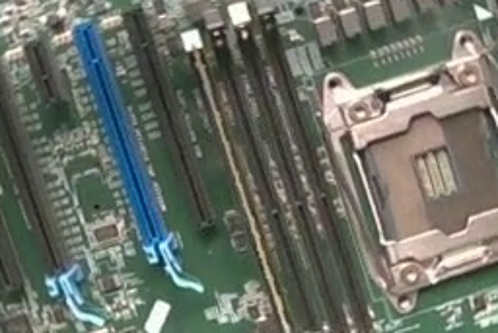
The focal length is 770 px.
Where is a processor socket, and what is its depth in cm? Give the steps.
Pixel: (430, 160)
Edge pixels: (405, 76), (466, 271)
Size in the image = √((466 - 405)² + (271 - 76)²) = 204 px
Actual size ≈ 8.4 cm
Distance from the camera = focal length · actual size / size in the image = 770 · 8.4 / 204 = 31.7 cm
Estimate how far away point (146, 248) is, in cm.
30.3
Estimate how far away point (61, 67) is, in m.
0.310
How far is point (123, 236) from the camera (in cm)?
31.5
